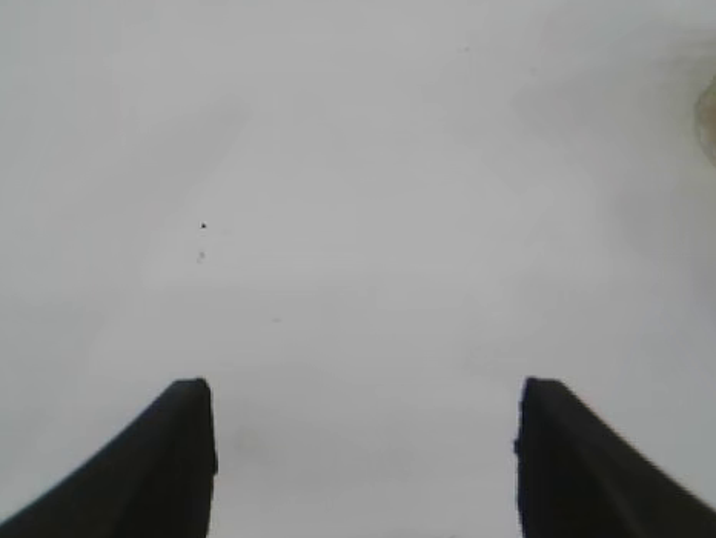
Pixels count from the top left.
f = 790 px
[request] What distance separates the spot at (48, 255) from the camera? In centimetres, please. No need to be exact.
[reply] 43 cm.
[request] Okay, the spot at (552, 169) versus the spot at (157, 441): which one's closer to the camera?
[reply] The spot at (157, 441).
[request] How far back from the lens is the spot at (632, 412)? In centimetres, please. No need to be exact.
[reply] 36 cm.
[request] Which one's further back, the spot at (139, 466) or the spot at (470, 89)?
[reply] The spot at (470, 89).
[request] How much distance separates the camera from the spot at (715, 517)? In centimetres, please. No need to be exact.
[reply] 8 cm.
[request] Determine the distance from the spot at (139, 466) to the spot at (470, 89). In centimetres, please. No need to be exact.
[reply] 43 cm.
[request] The spot at (48, 255) and the spot at (157, 441): distance? In centimetres, please. No need to be exact.
[reply] 36 cm.
